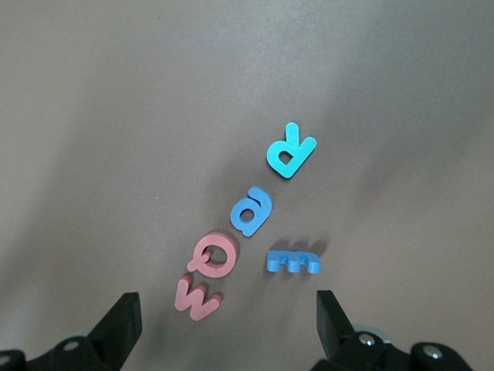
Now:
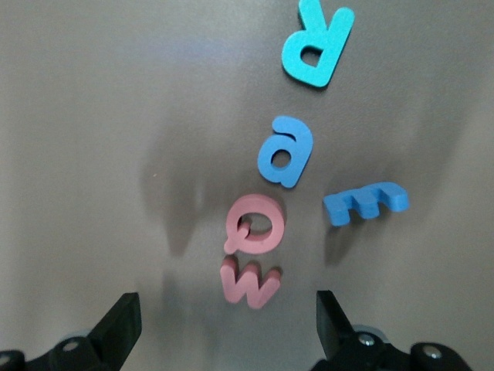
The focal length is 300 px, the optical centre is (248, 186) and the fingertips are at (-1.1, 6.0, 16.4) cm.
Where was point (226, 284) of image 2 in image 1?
[179, 294]
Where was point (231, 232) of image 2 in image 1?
[197, 255]
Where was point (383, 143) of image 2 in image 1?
[316, 226]
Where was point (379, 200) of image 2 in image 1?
[303, 263]
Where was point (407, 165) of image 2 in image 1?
[328, 245]
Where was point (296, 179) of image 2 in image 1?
[253, 232]
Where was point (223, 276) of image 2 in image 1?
[179, 287]
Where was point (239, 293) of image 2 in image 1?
[186, 304]
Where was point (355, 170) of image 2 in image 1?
[294, 238]
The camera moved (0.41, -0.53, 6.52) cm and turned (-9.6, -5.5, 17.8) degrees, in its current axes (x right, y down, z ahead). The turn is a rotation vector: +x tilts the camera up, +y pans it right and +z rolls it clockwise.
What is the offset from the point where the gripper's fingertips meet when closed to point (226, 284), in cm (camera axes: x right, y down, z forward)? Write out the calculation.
In image 1: (179, 294)
Lens distortion: small
With the camera's turn undone = (179, 294) rotated by (9.6, 5.5, -17.8) degrees = (237, 250)
Parallax in y = 250 − 284 = -34 px
Pixels from centre = 250 − 186 = 64 px
Depth = (focal length × move down − pixels from centre × move ahead) ÷ parallax = (300 × (-0.53) − 64 × 6.52) ÷ (-34) = (-159 − 417.28) ÷ (-34) = -576.28 ÷ (-34) = 16.9 cm
Right of the camera = (x − centre x) × depth ÷ focal length = (226 − 248) × 16.9 ÷ 300 = -1.2 cm
Down from the camera = (y − centre y) × depth ÷ focal length = (284 − 186) × 16.9 ÷ 300 = 5.5 cm
From the fingertips = (right, down, depth) − fingertips = (-1.2, 5.5, 16.9) − (-1.1, 6.0, 16.4) = (-0.1, -0.5, 0.5) cm
Between the fingers? maybe
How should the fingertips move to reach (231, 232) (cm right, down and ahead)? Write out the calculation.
In image 1: (197, 255)
Lens distortion: small
With the camera's turn undone = (197, 255) rotated by (9.6, 5.5, -17.8) degrees = (242, 211)
Parallax in y = 211 − 232 = -21 px
Pixels from centre = 211 − 186 = 25 px
Depth = (focal length × move down − pixels from centre × move ahead) ÷ parallax = (300 × (-0.53) − 25 × 6.52) ÷ (-21) = (-159 − 163) ÷ (-21) = -322 ÷ (-21) = 15.3 cm
Right of the camera = (x − centre x) × depth ÷ focal length = (231 − 248) × 15.3 ÷ 300 = -0.9 cm
Down from the camera = (y − centre y) × depth ÷ focal length = (232 − 186) × 15.3 ÷ 300 = 2.3 cm
From the fingertips = (right, down, depth) − fingertips = (-0.9, 2.3, 15.3) − (-1.1, 6.0, 16.4) = (0.2, -3.7, -1.1) cm
Between the fingers? no
